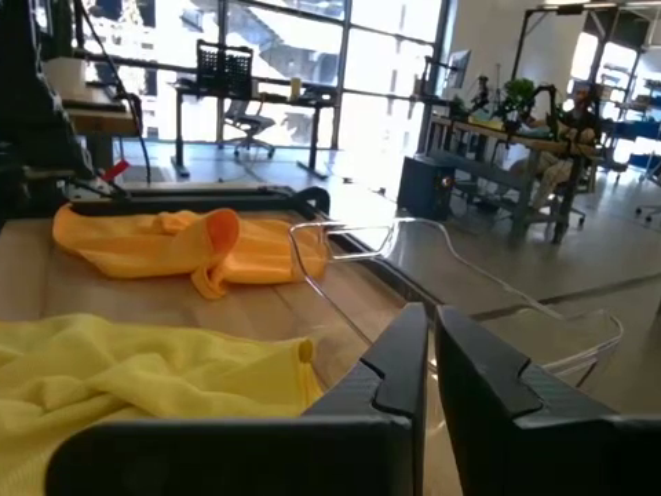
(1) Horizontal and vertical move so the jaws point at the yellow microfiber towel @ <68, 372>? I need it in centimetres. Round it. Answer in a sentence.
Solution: Correction is 26 cm to the left and 15 cm down.
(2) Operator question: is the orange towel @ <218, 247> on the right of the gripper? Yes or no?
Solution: No.
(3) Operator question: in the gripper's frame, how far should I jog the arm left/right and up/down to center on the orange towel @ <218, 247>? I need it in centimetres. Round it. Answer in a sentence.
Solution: To line the gripper up with the orange towel @ <218, 247> in its own frame, it should move 21 cm to the left and 12 cm down.
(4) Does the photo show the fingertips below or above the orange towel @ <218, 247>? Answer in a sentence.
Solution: The fingertips appear below the orange towel @ <218, 247> in the photo.
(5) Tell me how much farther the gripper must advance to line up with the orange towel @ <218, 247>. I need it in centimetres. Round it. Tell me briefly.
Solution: 37 cm forward.
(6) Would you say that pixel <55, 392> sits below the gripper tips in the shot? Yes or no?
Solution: Yes.
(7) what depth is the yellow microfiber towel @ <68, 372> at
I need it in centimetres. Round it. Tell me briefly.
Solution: Depth: 33 cm.
